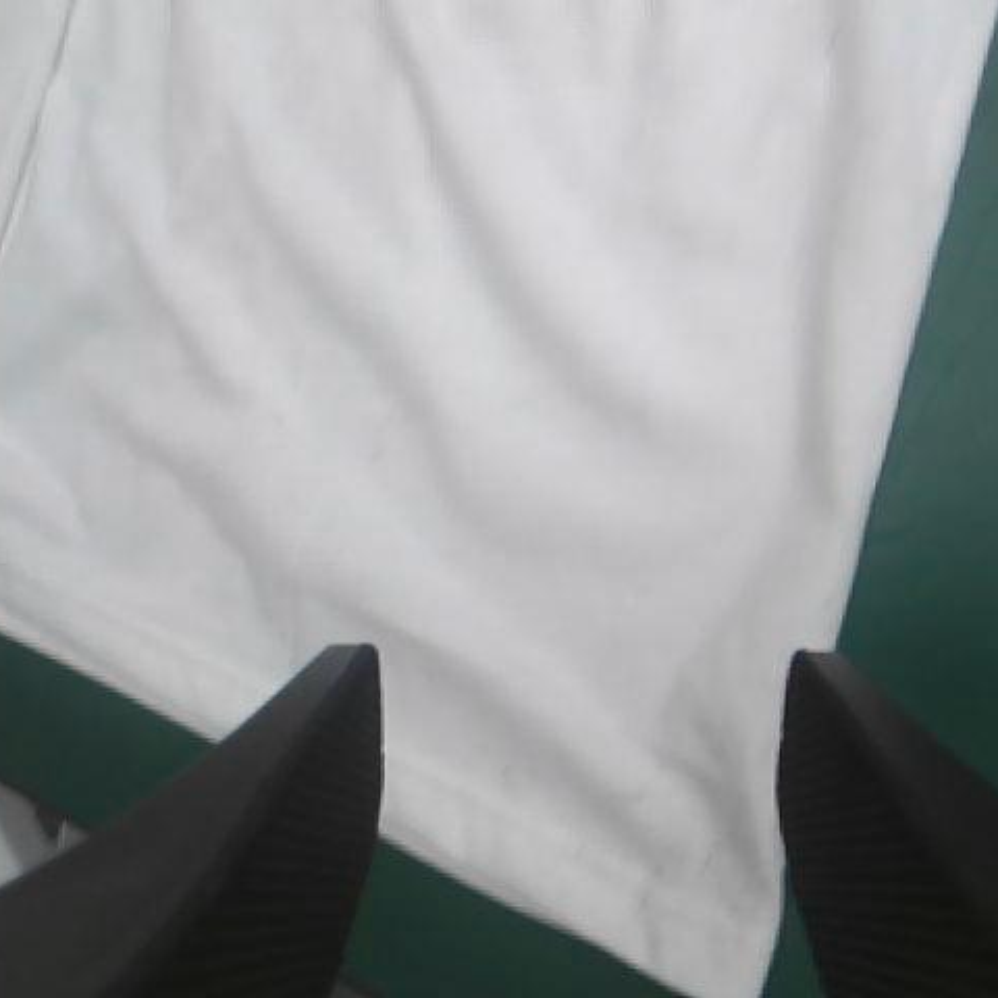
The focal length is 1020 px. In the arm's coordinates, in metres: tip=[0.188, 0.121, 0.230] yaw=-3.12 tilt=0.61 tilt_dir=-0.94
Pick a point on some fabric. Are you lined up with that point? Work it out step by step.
Fabric: at (462, 337)
Where the gripper would land if lowered straight down: (790, 650)
Offset right in the picture ≈ -0.093 m
Offset up in the picture ≈ 0.087 m
Picture right, in the arm's axes = (cos(yaw), sin(yaw)) = (cos(-3.12), sin(-3.12)) = (-1.000, -0.022)
Picture up, in the arm's axes = (-sin(yaw), cos(yaw)) = (0.022, -1.000)
Move = offset right * picture right + offset up * picture up = -0.093 * (-1.000, -0.022) + 0.087 * (0.022, -1.000) = (0.095, -0.085) m
Goal = tip + move = (0.188, 0.121) + (0.095, -0.085) = (0.283, 0.036) m
Length of the move = sqrt(0.095^2 + (-0.085)^2) = 0.127 m
Lined up (within 0.02 m)? 0.127 >= 0.02, so no
